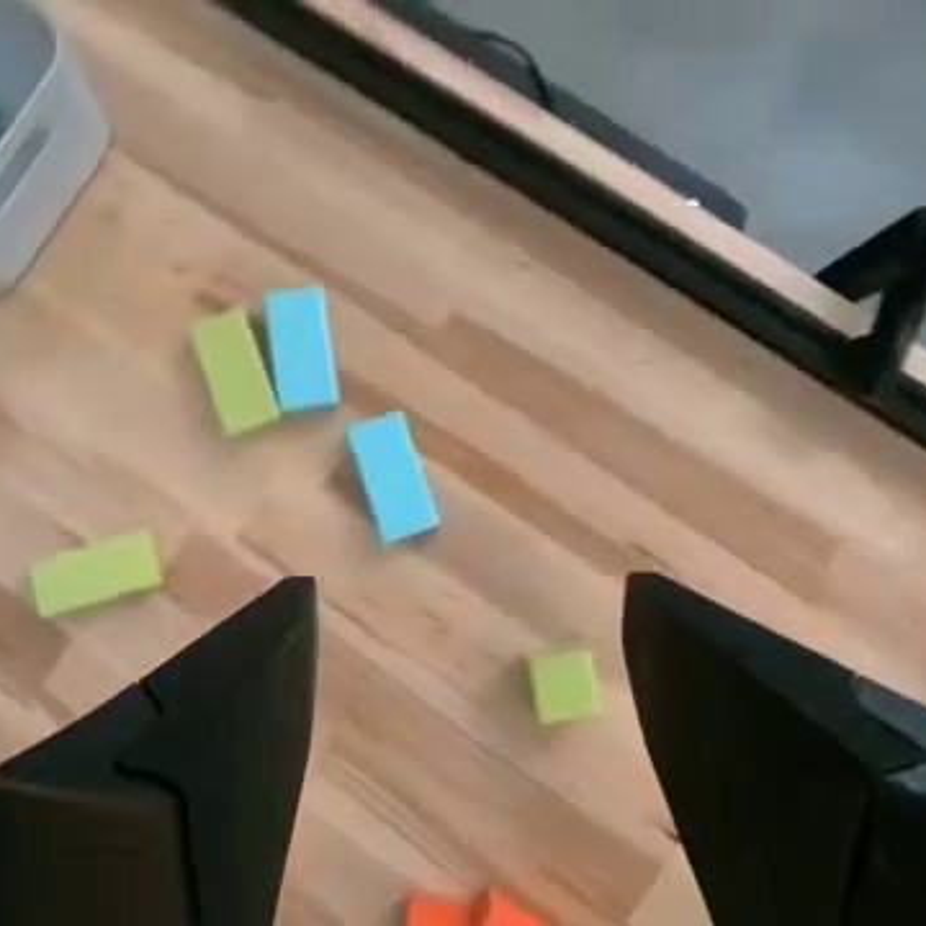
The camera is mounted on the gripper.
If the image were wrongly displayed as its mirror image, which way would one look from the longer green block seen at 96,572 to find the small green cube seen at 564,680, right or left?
left

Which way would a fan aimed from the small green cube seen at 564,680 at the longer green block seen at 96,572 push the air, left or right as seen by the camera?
left

